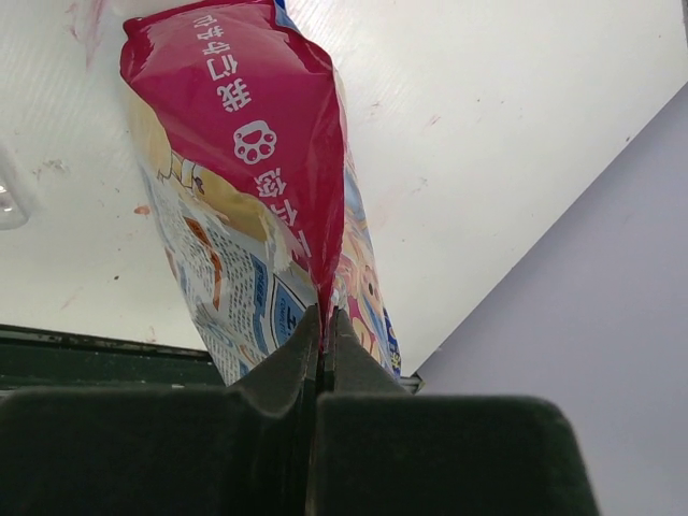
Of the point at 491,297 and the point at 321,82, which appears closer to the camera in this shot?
the point at 321,82

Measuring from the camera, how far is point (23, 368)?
42.4 cm

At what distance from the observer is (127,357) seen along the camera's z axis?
0.48 metres

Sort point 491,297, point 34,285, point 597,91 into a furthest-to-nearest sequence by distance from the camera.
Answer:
point 491,297 → point 597,91 → point 34,285

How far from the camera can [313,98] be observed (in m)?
0.16

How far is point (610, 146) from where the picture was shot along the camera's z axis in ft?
2.22

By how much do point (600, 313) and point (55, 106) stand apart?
2.549 feet

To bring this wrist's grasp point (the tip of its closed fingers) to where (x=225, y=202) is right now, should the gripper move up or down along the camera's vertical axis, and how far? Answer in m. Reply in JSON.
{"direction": "up", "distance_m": 0.043}

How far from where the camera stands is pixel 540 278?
77.7 cm

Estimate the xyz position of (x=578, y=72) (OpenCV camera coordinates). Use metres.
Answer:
(0.299, -0.245, 0.535)

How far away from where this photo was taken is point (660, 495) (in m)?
0.60

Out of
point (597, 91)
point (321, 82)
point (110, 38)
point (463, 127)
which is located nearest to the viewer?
point (321, 82)

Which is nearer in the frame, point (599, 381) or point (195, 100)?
point (195, 100)

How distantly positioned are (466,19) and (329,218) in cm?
37.3

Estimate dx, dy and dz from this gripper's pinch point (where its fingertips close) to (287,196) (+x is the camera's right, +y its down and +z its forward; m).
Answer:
(-0.015, -0.043, 0.001)

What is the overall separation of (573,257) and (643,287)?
117mm

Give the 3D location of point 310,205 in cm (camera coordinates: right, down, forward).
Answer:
(-1.3, -2.0, 14.7)

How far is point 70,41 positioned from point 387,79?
0.870 feet

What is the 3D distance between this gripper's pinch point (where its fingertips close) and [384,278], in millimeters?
468

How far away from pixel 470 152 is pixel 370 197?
147mm

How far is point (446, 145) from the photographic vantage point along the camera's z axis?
1.662 ft

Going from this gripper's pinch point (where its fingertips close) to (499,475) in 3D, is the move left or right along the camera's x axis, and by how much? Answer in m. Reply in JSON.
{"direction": "right", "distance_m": 0.017}

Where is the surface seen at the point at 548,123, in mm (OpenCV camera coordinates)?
(276, -192, 571)

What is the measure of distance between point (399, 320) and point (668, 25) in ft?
1.83

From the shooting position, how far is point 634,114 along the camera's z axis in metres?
0.65

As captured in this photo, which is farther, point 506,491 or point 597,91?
point 597,91

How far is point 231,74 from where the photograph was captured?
17.1cm
